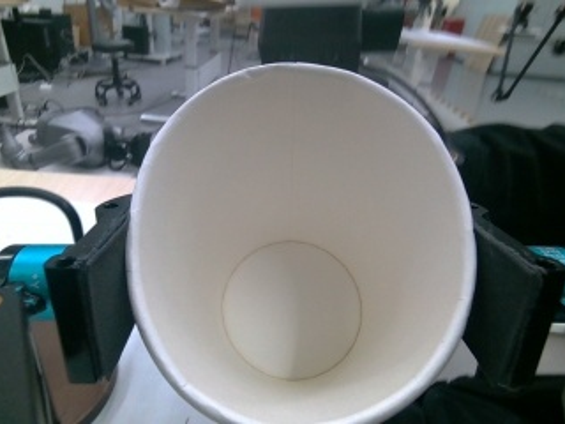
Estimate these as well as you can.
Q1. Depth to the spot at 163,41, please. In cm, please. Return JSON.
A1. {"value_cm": 361.7}

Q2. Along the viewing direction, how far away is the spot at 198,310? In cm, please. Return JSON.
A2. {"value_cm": 11.7}

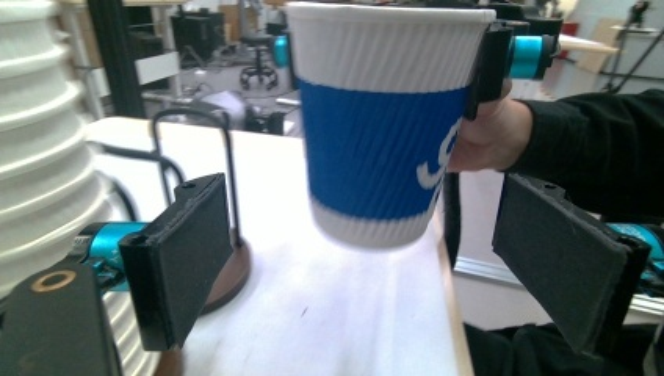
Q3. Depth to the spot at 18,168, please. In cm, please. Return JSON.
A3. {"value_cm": 11.0}

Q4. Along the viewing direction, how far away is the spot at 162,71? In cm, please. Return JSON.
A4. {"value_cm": 222.7}

